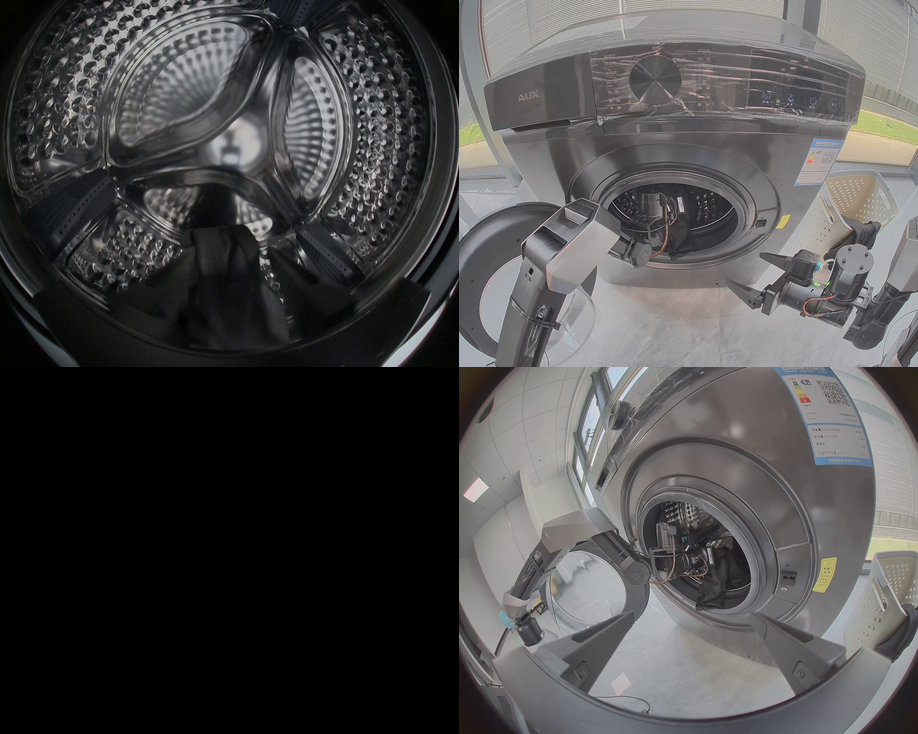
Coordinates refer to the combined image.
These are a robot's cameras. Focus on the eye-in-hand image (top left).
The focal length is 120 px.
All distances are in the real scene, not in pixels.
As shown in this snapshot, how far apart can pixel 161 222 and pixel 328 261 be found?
33.4cm

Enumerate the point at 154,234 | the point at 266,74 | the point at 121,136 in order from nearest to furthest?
the point at 266,74 → the point at 121,136 → the point at 154,234

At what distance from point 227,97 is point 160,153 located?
136 mm

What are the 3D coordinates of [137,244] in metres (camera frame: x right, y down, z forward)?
(-0.176, 0.117, 0.189)

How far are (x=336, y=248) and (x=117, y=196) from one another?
0.430m

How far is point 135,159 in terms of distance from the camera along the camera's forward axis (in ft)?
0.631

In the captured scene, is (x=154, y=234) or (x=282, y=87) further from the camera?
(x=154, y=234)

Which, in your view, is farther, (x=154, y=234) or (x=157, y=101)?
(x=154, y=234)

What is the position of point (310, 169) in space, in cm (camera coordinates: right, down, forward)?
(17.4, -3.0, 23.7)

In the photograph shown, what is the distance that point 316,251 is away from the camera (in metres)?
0.195

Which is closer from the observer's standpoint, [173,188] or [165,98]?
[165,98]

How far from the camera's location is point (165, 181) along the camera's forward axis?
21.1cm

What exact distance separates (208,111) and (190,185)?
0.408 ft

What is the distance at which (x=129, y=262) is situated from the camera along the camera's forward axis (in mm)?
154

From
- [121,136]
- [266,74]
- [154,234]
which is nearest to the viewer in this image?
[266,74]

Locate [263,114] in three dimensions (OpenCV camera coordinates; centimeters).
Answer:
(5.1, -10.0, 16.3)

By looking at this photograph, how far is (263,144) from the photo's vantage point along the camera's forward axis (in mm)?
178

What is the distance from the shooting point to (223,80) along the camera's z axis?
0.148 metres

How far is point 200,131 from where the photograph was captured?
6.73 inches

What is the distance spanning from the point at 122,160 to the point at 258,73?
278 millimetres

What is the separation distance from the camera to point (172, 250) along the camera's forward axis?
23.4 cm

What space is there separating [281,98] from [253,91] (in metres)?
0.045

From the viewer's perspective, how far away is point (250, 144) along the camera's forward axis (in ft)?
0.582
